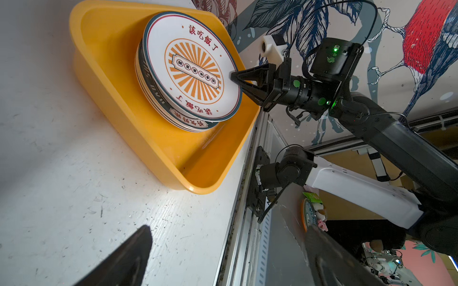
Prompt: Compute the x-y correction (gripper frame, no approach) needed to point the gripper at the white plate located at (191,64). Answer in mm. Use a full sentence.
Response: The in-plane displacement from the gripper axis to the white plate located at (191,64) amounts to 56 millimetres left and 72 millimetres up.

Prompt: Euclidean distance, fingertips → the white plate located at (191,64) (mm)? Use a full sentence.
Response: From the fingertips, the distance to the white plate located at (191,64) comes to 246 millimetres.

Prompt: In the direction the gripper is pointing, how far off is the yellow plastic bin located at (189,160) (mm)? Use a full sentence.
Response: In the gripper's forward direction, the gap from the tips to the yellow plastic bin located at (189,160) measures 188 millimetres.

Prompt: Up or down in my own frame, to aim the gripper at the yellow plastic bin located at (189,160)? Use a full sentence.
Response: For pointing at the yellow plastic bin located at (189,160), the required vertical shift in the end effector's frame is down.

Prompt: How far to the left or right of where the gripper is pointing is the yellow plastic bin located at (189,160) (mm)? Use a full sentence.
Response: The off-center distance of the yellow plastic bin located at (189,160) from the gripper centerline is 67 millimetres left.

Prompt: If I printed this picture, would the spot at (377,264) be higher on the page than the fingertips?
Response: No.

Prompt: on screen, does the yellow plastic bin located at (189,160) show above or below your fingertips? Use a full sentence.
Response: The yellow plastic bin located at (189,160) appears above the fingertips in the image.

